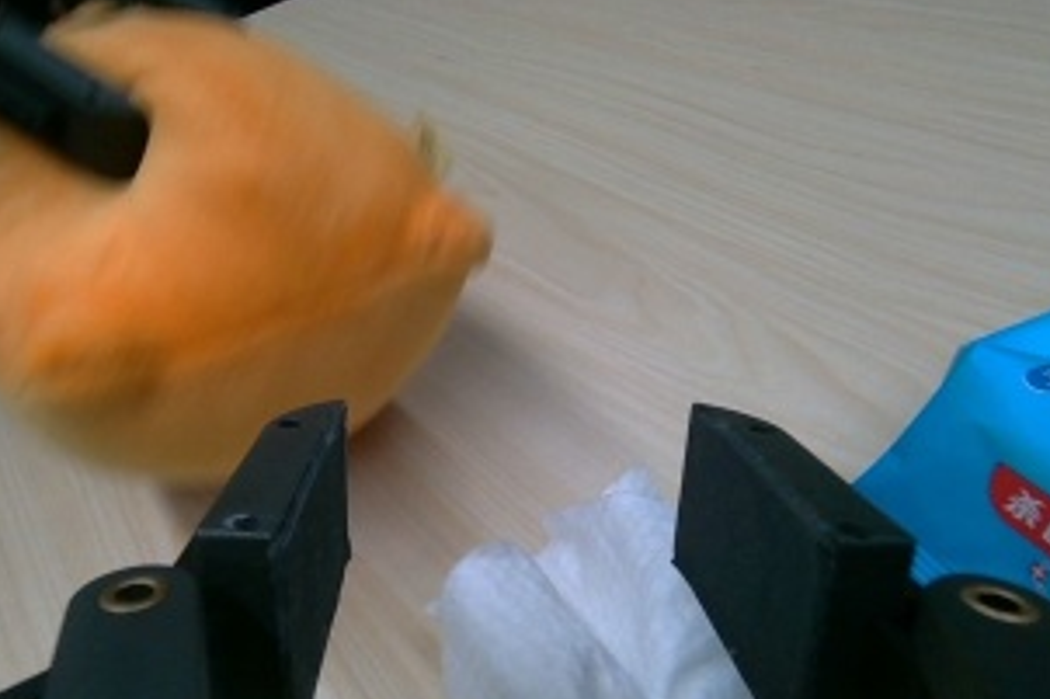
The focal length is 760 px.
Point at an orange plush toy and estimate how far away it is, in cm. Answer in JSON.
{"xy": [199, 297], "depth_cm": 15.9}
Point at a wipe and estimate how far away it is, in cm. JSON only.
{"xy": [596, 693], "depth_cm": 12.0}
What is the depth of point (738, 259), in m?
0.278
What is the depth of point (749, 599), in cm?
8.2
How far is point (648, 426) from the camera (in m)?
0.230
